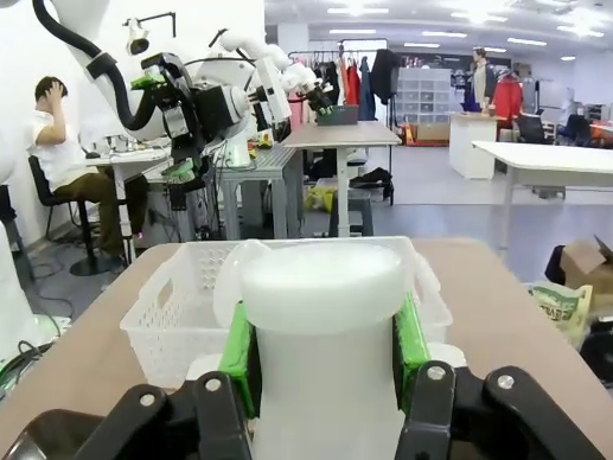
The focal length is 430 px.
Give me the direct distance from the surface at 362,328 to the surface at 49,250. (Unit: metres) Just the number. 4.11
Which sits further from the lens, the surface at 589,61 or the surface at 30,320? surface at 589,61
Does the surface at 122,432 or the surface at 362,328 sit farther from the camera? surface at 362,328
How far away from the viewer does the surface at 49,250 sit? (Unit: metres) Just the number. 3.46
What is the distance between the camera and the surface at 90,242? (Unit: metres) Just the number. 3.05
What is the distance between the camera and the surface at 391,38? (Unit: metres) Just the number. 4.86
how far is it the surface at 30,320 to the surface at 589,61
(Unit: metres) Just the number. 6.73
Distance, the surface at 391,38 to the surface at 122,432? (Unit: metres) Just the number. 5.45
